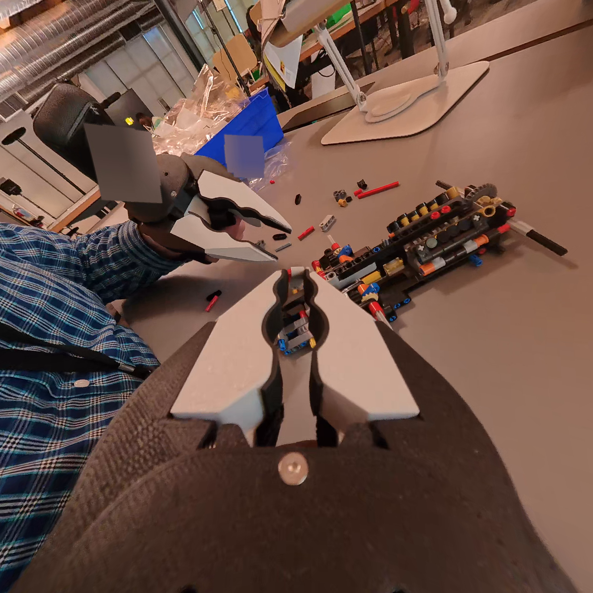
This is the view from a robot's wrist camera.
The picture puts the spot at pixel (40,79) at a depth of 4.676 metres.
The camera sees the spot at pixel (533,500) at a depth of 0.108 metres.
From the lens, the spot at pixel (163,373) is about 0.073 metres away.
Relative to the camera, the spot at pixel (462,86) sits at a depth of 0.341 metres.
Between the spot at pixel (284,9) and the spot at pixel (27,57), the more distant from the lens is the spot at pixel (27,57).
In camera coordinates, the spot at pixel (2,276) has a depth of 0.240 metres.
Measured point to point, the spot at pixel (533,500) and the spot at pixel (27,57) are 7.573 metres apart.
